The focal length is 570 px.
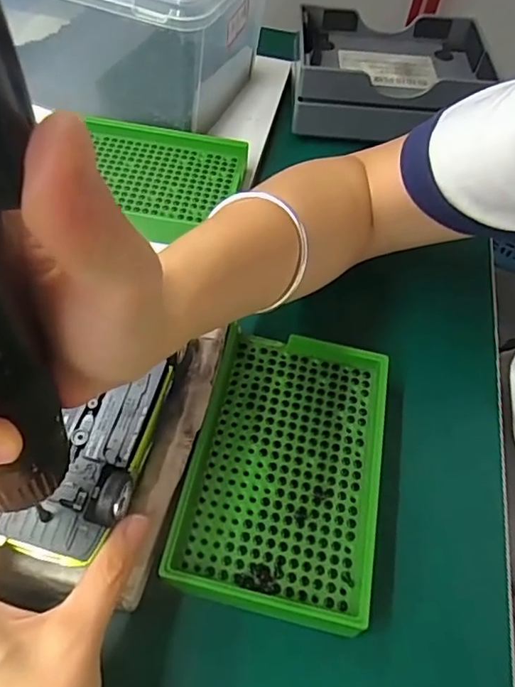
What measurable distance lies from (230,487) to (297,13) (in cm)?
85.1

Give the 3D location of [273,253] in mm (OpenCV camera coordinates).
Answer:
(7, -41, 255)

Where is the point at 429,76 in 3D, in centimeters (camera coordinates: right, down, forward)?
(13.8, -21.4, 44.1)

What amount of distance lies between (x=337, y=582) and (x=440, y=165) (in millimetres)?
201

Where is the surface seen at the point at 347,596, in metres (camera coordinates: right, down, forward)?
(0.039, 0.110, 0.260)

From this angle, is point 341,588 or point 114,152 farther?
point 114,152

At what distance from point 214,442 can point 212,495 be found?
0.03m

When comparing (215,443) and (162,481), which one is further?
(215,443)

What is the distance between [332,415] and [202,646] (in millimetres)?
124

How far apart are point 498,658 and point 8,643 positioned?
0.725ft

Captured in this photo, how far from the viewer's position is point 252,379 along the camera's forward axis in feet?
1.04

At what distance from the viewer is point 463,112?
0.28 metres

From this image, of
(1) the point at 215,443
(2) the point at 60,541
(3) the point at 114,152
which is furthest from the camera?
(3) the point at 114,152

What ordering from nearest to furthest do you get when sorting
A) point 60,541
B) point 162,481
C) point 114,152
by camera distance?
point 60,541
point 162,481
point 114,152

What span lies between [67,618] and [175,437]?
0.283ft

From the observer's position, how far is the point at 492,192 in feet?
0.87

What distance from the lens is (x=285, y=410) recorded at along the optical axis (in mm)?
306

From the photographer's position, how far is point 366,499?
28.4 centimetres

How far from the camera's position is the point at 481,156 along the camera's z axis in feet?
0.85

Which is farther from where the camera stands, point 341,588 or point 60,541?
point 341,588

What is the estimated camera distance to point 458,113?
0.908 ft

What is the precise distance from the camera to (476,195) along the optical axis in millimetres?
273

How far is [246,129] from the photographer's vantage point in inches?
17.34
